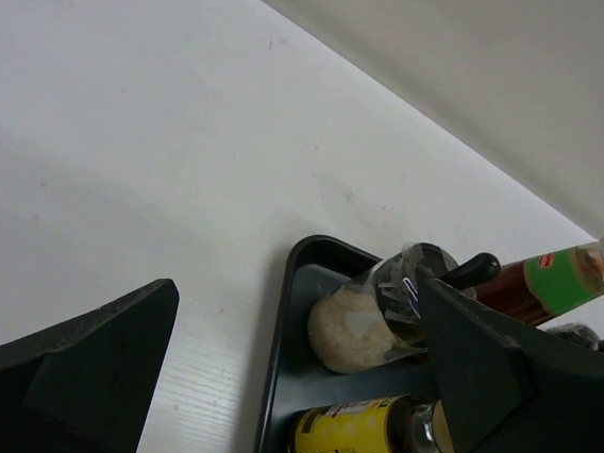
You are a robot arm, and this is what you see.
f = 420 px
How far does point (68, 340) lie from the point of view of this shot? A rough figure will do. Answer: Roughly 9 cm.
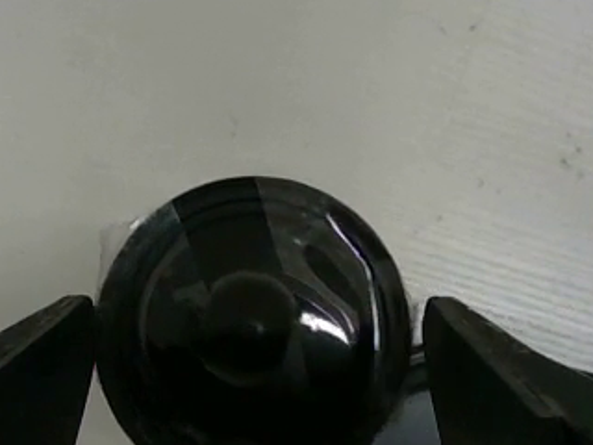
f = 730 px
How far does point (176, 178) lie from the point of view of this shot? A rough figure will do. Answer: Roughly 25 cm.
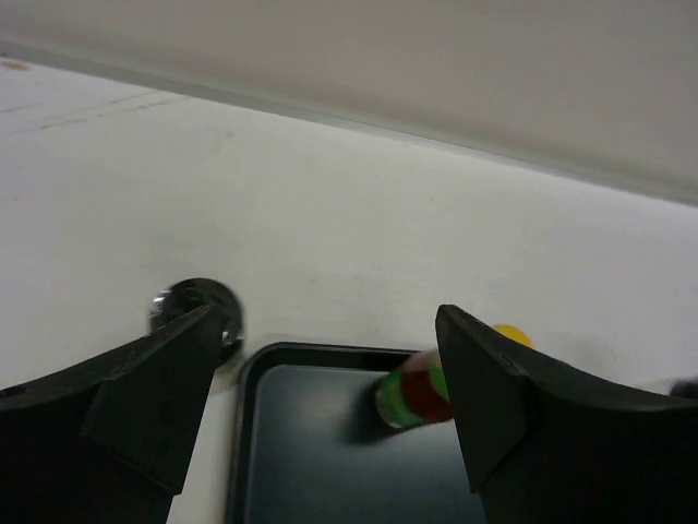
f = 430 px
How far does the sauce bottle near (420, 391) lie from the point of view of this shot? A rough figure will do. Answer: Roughly 29 cm.
